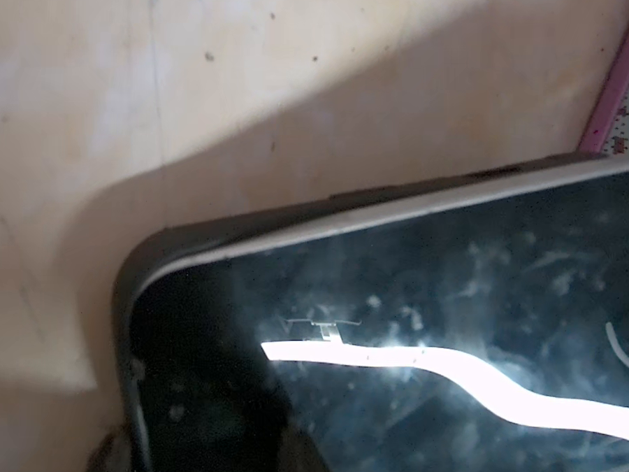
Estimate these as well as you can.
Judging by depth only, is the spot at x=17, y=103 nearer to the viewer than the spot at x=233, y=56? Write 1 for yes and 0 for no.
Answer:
1
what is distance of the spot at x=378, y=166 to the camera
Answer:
approximately 13.3 cm
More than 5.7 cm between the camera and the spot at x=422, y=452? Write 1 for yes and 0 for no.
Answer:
1
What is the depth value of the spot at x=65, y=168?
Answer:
approximately 7.7 cm
